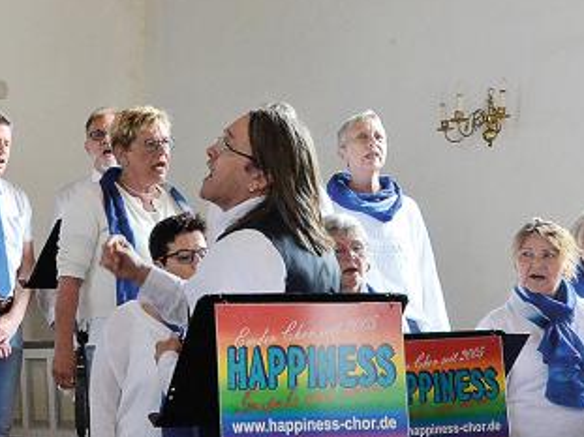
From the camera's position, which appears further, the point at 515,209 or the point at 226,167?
the point at 515,209

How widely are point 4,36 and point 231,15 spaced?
48.1 inches

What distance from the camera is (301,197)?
3947mm

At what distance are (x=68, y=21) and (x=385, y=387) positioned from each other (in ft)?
18.9

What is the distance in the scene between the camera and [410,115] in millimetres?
8089

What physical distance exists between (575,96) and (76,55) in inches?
120

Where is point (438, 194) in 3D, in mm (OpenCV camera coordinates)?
(662, -111, 7952)

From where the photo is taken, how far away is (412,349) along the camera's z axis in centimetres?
432

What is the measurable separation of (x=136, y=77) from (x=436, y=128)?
7.27 ft

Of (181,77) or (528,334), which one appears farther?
(181,77)

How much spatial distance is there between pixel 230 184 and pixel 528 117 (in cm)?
380

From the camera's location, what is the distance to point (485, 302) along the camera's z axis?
7797 millimetres

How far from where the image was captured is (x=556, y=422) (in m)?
5.17

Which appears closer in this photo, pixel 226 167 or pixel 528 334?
pixel 226 167

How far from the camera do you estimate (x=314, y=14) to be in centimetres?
854

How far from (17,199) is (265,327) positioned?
386cm

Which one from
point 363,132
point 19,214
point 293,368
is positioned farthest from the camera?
point 19,214

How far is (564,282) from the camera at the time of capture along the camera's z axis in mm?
5327

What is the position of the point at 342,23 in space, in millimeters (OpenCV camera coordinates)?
(241, -950, 8389)

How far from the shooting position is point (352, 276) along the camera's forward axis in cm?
498

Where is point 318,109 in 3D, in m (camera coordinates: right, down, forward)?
(0.13, -0.54, 8.53)

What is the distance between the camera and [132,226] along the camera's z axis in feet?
20.6

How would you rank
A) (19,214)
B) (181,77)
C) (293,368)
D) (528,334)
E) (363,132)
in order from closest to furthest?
(293,368)
(528,334)
(363,132)
(19,214)
(181,77)
